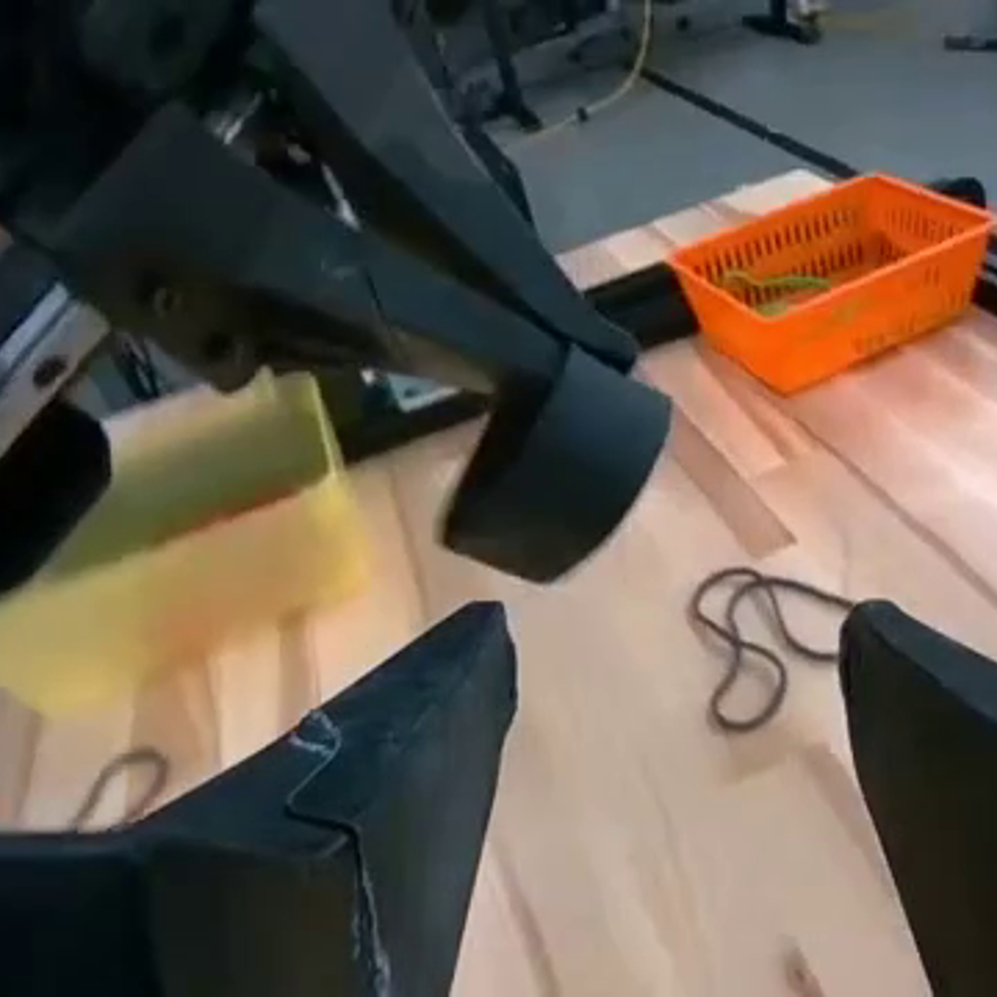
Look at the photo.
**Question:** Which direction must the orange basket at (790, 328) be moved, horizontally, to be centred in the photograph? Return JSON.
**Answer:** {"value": "left"}

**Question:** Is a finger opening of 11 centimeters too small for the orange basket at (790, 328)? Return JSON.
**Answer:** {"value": true}

